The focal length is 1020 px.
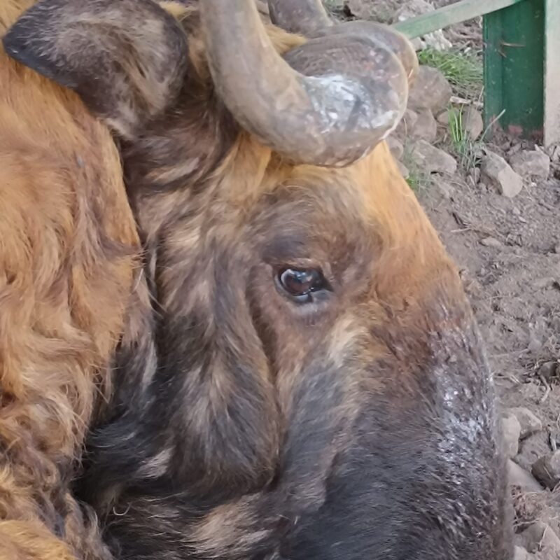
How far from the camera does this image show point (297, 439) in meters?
2.03

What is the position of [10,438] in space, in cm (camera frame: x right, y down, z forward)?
(-49, 29, 183)

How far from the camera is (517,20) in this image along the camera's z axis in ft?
17.8

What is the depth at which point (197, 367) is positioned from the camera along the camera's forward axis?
2.01 meters

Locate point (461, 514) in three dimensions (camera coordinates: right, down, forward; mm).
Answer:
(362, 468, 2021)

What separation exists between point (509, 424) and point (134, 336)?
185cm

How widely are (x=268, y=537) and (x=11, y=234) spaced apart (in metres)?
0.82

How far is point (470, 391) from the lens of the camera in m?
2.03

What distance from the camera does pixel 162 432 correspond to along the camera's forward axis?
6.72 ft

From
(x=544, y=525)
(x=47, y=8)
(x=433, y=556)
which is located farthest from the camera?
(x=544, y=525)

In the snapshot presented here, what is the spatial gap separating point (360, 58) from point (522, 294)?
2689mm

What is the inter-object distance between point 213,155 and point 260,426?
1.78 ft

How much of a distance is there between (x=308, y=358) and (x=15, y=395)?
56cm

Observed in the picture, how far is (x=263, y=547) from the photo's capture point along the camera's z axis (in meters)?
2.10

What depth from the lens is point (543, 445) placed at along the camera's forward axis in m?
3.58

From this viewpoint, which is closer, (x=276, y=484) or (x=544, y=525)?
(x=276, y=484)

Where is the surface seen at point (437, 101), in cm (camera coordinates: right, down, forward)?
(86, -98, 554)

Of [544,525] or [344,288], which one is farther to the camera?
[544,525]

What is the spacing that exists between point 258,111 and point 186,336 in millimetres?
489

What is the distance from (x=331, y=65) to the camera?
1869 millimetres

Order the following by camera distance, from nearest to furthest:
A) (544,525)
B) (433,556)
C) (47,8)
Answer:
(47,8) → (433,556) → (544,525)

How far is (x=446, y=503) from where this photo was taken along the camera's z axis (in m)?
2.02

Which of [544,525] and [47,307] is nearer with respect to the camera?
[47,307]
